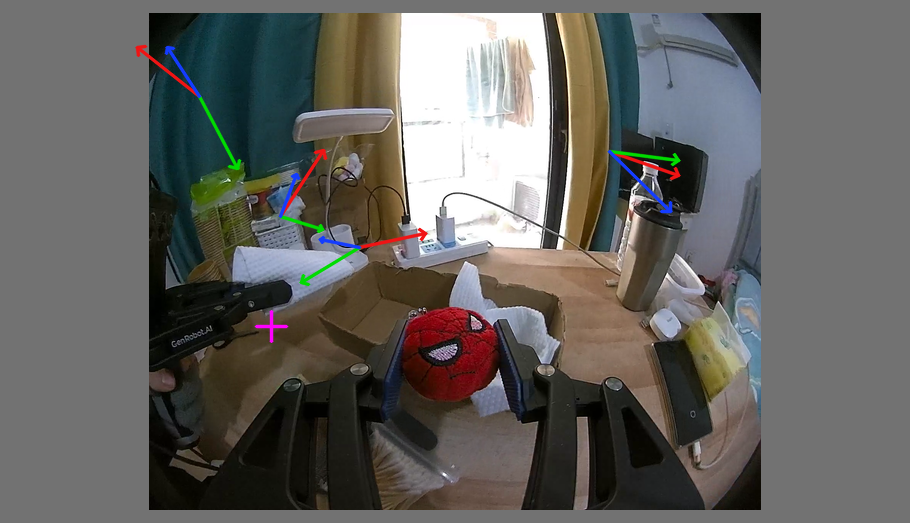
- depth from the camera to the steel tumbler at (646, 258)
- Roughly 25.3 cm from the viewpoint.
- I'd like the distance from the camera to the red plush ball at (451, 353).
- Somewhere near 9.3 cm.
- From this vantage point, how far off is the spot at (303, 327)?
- Close to 30.6 cm.
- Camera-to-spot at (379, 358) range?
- I'd say 8.9 cm.
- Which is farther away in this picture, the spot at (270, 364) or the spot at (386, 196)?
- It would be the spot at (386, 196).
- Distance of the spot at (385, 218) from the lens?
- Estimated at 59.5 cm.
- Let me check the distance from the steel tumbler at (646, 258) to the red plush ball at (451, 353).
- Straight line: 32.7 cm.
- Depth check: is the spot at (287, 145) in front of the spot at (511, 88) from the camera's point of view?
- Yes
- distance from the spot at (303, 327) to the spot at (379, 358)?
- Estimated: 30.2 cm.
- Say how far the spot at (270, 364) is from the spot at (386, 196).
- I'd say 47.1 cm.
